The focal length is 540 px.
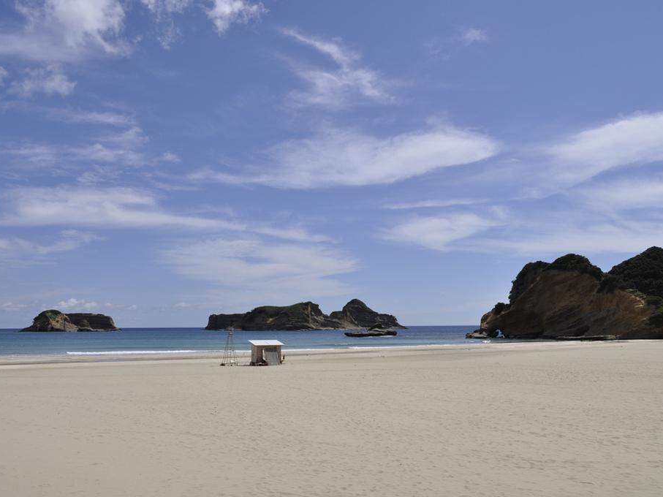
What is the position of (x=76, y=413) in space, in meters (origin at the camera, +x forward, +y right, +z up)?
(12.61, -5.87, -3.80)

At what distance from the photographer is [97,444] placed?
9286 mm

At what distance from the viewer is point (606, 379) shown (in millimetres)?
17718

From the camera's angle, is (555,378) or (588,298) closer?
(555,378)

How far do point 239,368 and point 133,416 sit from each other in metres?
14.3

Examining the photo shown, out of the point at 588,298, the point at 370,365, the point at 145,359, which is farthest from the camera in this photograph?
the point at 588,298

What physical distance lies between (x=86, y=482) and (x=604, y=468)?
686cm

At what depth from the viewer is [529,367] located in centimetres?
2353

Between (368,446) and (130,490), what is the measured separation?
3.77 metres

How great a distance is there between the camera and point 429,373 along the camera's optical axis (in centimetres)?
2172

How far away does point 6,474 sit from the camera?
24.4 ft

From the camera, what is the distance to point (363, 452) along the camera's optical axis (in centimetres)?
841

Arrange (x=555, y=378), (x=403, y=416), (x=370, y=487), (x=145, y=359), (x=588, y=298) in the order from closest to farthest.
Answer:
(x=370, y=487) → (x=403, y=416) → (x=555, y=378) → (x=145, y=359) → (x=588, y=298)

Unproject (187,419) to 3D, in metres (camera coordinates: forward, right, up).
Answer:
(11.65, -3.08, -3.66)

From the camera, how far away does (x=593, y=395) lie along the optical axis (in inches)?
550

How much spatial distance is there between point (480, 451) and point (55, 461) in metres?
6.41

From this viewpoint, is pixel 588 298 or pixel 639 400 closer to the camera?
pixel 639 400

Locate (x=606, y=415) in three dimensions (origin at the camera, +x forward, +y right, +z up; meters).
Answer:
(11.04, 5.70, -3.47)

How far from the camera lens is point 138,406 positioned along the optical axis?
44.2 ft

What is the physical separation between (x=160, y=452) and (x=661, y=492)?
22.9 ft

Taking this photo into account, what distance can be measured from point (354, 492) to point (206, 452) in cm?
305

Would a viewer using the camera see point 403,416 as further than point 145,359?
No

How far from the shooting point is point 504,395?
47.5 feet
